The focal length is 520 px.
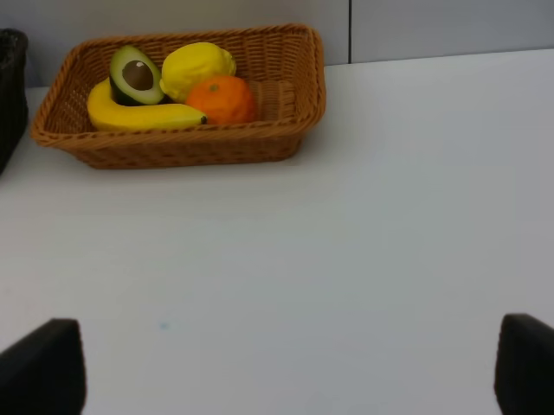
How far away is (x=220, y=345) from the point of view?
421mm

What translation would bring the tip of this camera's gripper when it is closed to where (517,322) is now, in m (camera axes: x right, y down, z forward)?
(0.046, -0.007, -0.009)

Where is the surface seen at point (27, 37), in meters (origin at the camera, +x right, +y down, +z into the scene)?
(-0.292, -0.203, 0.618)

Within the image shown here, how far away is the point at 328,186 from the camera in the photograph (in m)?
0.530

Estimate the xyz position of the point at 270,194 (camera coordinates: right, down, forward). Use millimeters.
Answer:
(-6, -17, 532)

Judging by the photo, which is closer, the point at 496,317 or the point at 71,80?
the point at 496,317

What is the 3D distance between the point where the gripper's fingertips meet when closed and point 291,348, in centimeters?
30.3

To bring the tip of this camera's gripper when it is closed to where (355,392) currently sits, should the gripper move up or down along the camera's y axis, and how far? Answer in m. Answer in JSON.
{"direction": "down", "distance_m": 0.102}

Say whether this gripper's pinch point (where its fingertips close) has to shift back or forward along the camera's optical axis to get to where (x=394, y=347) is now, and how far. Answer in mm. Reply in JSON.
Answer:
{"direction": "forward", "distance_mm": 284}

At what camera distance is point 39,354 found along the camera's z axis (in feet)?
0.326

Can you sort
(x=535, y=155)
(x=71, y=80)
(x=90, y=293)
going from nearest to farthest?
(x=90, y=293), (x=535, y=155), (x=71, y=80)

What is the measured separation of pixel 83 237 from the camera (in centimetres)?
51.9

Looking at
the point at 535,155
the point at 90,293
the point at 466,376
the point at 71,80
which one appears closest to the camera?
the point at 466,376

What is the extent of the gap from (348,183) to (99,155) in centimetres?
25.9

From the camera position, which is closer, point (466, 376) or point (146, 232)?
point (466, 376)

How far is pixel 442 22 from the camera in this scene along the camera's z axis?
0.628 meters

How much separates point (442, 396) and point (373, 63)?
1.434ft

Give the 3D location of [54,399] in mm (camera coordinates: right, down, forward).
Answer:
(-44, 38, 106)

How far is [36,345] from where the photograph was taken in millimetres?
102

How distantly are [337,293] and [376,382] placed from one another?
0.271 ft

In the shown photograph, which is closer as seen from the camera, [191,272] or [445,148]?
[191,272]

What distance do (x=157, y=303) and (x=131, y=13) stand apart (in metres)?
0.367

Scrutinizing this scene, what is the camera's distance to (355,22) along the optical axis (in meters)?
0.628

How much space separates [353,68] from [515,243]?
0.317 meters

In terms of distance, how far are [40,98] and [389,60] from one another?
45.1cm

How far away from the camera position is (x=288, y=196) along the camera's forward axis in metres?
0.526

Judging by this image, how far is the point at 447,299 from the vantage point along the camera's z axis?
0.427 m
